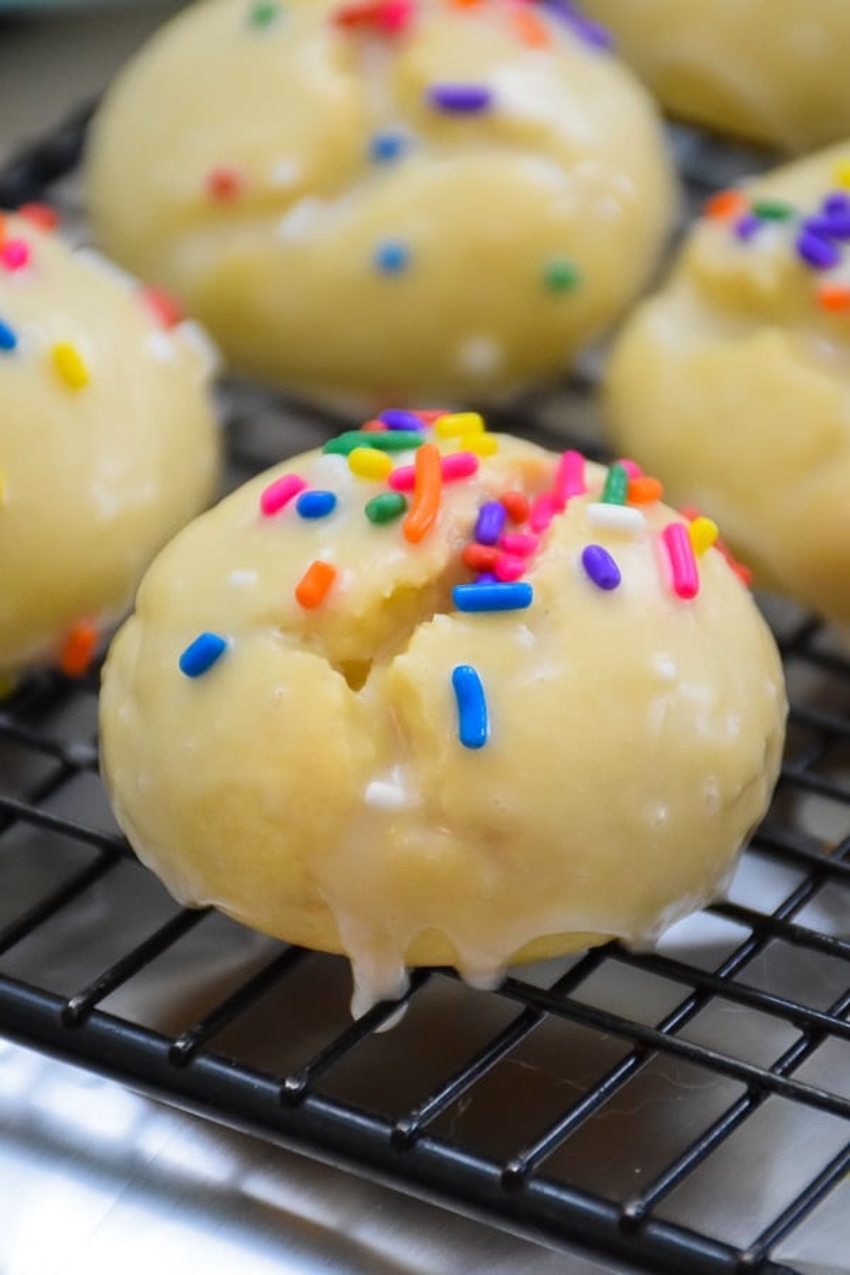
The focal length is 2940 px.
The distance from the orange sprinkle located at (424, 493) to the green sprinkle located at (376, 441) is one centimetre.
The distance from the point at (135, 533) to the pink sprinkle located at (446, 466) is three centimetres.
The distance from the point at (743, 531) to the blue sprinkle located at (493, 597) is four centimetres.
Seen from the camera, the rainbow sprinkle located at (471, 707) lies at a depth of nineteen centimetres.
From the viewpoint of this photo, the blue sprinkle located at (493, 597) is twenty centimetres away.
